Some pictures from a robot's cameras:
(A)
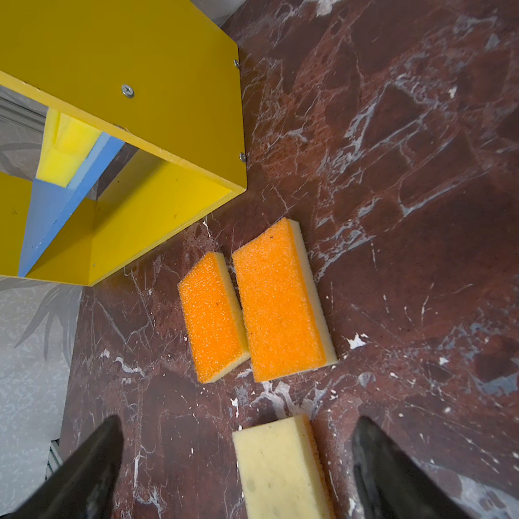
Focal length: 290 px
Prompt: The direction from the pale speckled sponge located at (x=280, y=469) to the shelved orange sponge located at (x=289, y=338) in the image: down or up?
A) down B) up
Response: B

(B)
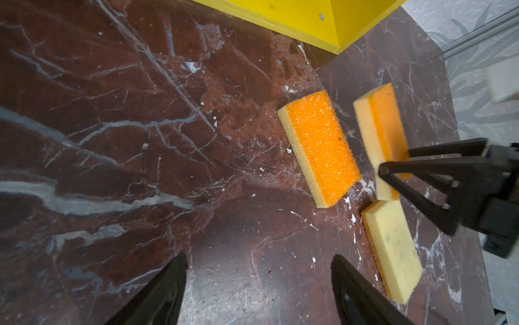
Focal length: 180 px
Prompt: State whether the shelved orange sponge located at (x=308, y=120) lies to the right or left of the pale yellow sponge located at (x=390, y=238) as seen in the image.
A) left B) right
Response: A

